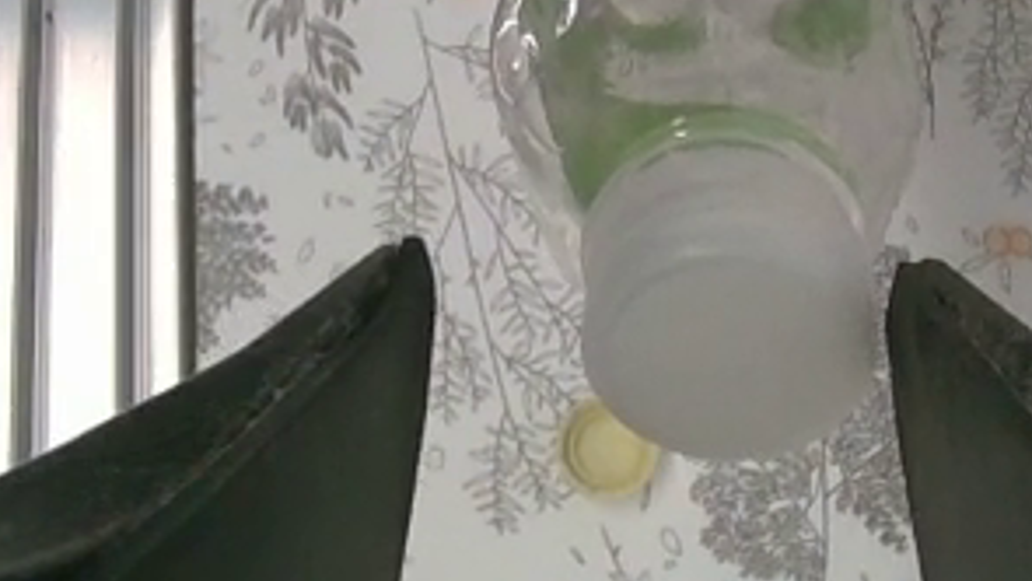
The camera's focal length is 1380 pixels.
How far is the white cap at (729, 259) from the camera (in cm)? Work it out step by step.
Physical span ≈ 3.4 cm
Edge pixels: (729, 145), (729, 456)
Span in pixels = 456 − 145 = 311 px
Depth = focal length × physical span ÷ span in pixels = 1380 × 3.4 ÷ 311 = 15.1 cm
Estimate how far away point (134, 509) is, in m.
0.08
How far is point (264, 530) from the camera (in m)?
0.09
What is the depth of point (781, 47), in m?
0.17
